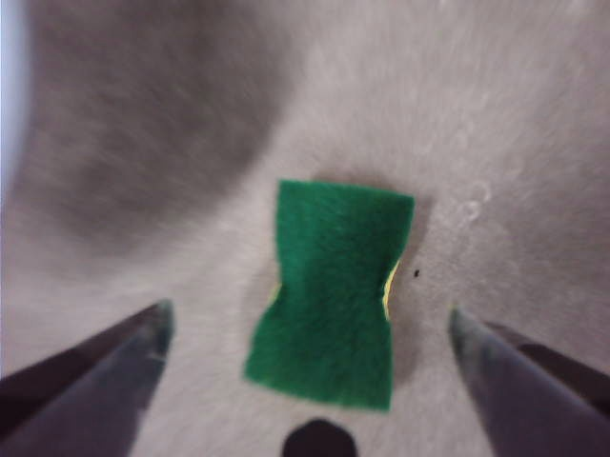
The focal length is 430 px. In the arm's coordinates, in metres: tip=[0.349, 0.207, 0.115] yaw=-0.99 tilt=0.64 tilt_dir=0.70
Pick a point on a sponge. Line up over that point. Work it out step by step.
Sponge: pixel (334, 296)
Going straight down, the gripper lands at: (322, 321)
Offset right in the image ≈ 0.005 m
Offset up in the image ≈ 0.011 m
Image right, in the arm's axes = (cos(yaw), sin(yaw)) = (cos(-0.99), sin(-0.99)) = (0.549, -0.836)
Image up, in the arm's axes = (-sin(yaw), cos(yaw)) = (0.836, 0.549)
Move = offset right × image right + offset up × image up = 0.005 × (0.549, -0.836) + 0.011 × (0.836, 0.549) = (0.012, 0.002) m
New position = tip + move = (0.349, 0.207) + (0.012, 0.002) = (0.361, 0.209) m
Distance to move = √(0.012² + 0.002²) = 0.012 m
Lined up before moving (within 0.02 m)? 0.012 < 0.02, so yes
